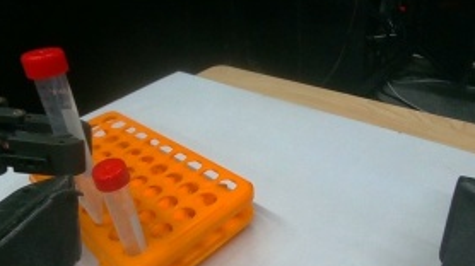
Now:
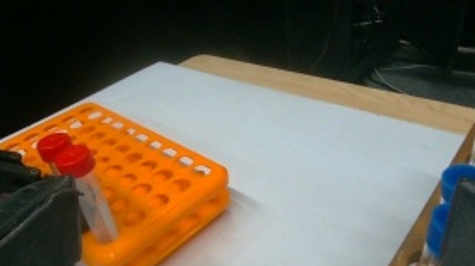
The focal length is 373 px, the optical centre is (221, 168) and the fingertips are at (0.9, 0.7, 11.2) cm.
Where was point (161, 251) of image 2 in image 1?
[186, 264]
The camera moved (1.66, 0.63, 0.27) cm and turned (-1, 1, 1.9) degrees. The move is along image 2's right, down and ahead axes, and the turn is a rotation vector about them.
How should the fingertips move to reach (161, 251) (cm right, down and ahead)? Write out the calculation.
Same point in image 1: (186, 264)
Lens distortion: small
Corrected for the turn = (186, 264) rotated by (1, -1, -1.9) degrees = (183, 258)
Shift in x = 183 - 161 = 22 px
Pixels from centre = 183 - 221 = -38 px
Depth = (focal length * move right - pixels from centre * move ahead) / shift = (373 * 1.66 - (-38) * 0.27) / 22 = (619.18 - (-10.26)) / 22 = 629.44 / 22 = 28.6 cm
Right of the camera = (x - centre x) * depth / focal length = (161 - 221) * 28.6 / 373 = -4.6 cm
Down from the camera = (y - centre y) * depth / focal length = (251 - 168) * 28.6 / 373 = 6.4 cm
From the fingertips = (right, down, depth) - fingertips = (-4.6, 6.4, 28.6) - (0.9, 0.7, 11.2) = (-5.5, 5.7, 17.4) cm
Between the fingers? no
